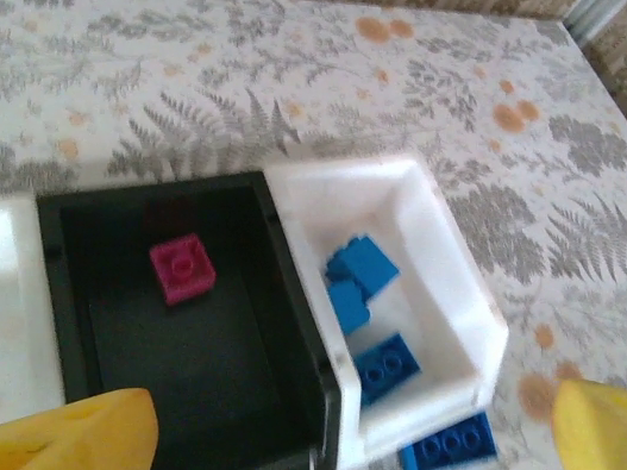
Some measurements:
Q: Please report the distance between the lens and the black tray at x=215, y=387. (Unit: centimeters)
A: 29.3 centimeters.
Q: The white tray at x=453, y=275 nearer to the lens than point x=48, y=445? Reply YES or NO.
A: NO.
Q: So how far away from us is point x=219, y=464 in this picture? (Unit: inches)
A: 10.8 inches.
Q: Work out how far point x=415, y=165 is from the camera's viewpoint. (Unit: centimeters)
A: 32.7 centimeters.
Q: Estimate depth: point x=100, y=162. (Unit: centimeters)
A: 34.4 centimeters.
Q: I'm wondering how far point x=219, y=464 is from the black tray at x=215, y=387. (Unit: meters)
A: 0.044 meters.
